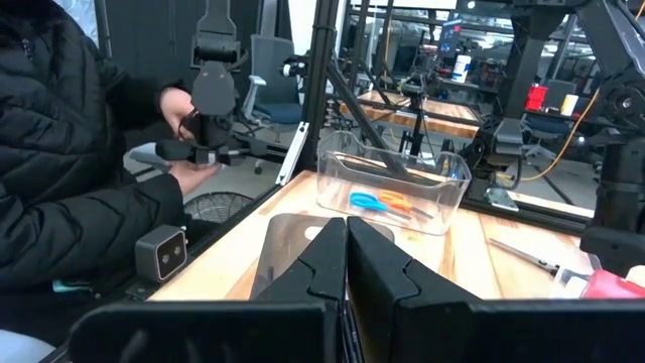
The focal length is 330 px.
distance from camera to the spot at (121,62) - 249.5cm
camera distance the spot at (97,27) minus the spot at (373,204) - 166.1cm
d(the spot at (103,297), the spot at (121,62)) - 270.6cm
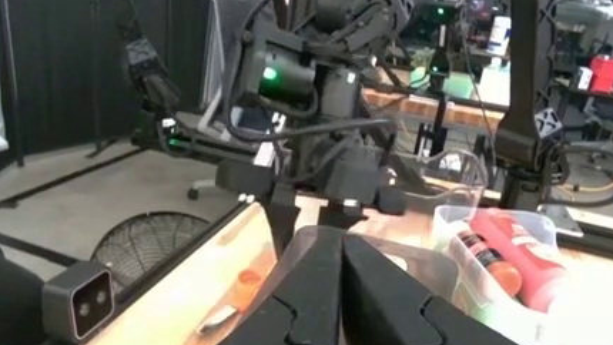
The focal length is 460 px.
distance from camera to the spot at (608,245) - 63.2cm
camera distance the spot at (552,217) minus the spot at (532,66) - 10.9cm
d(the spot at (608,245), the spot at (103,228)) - 206.8cm
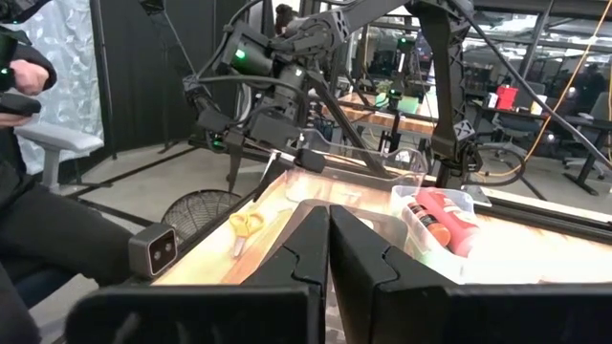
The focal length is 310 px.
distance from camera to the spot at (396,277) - 6.1cm
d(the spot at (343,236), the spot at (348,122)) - 61.1cm
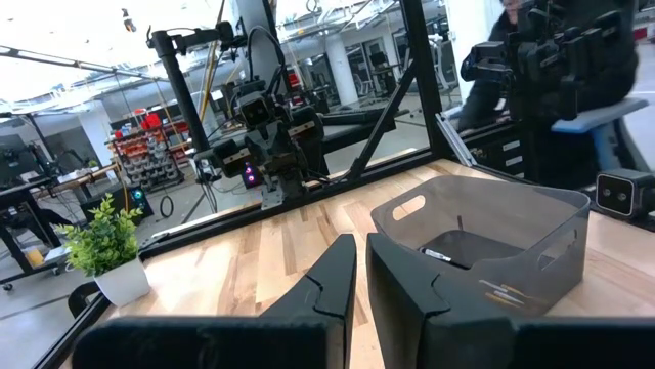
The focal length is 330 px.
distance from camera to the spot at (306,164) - 74.4cm
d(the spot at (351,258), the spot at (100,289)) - 68.9cm
